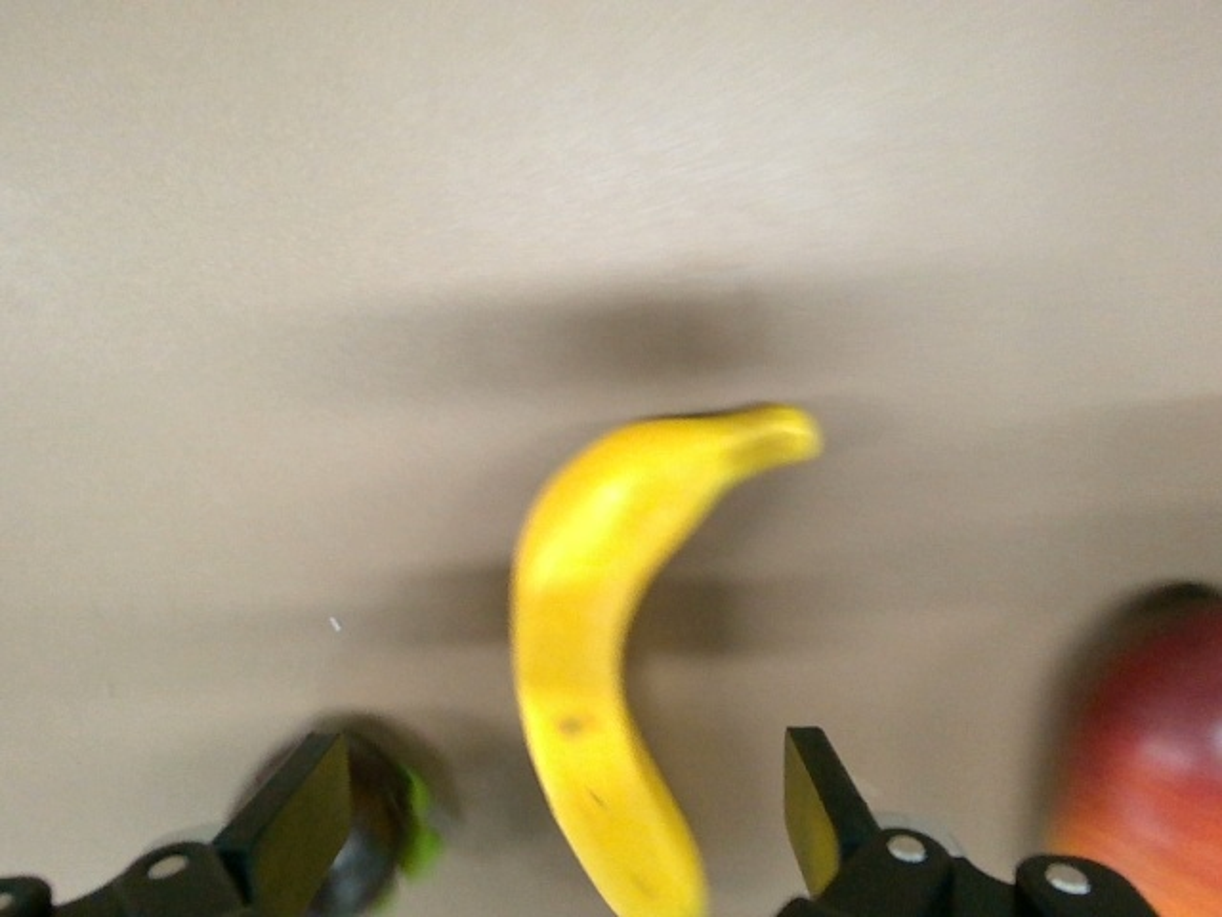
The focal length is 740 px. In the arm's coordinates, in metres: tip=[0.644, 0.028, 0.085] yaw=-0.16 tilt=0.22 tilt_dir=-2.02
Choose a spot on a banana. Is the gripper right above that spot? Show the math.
Banana: at (583, 612)
Going straight down, the gripper lands at: (591, 632)
Error right in the picture ≈ -0.002 m
Error up in the picture ≈ 0.007 m
Picture right, in the arm's axes = (cos(yaw), sin(yaw)) = (cos(-0.16), sin(-0.16)) = (0.987, -0.159)
Picture up, in the arm's axes = (-sin(yaw), cos(yaw)) = (0.159, 0.987)
Move = error right * picture right + error up * picture up = -0.002 * (0.987, -0.159) + 0.007 * (0.159, 0.987) = (-0.001, 0.007) m
Target = tip + move = (0.644, 0.028) + (-0.001, 0.007) = (0.643, 0.035) m
Distance to move = sqrt((-0.001)^2 + 0.007^2) = 0.007 m
Lined up (within 0.02 m)? 0.007 < 0.02, so yes
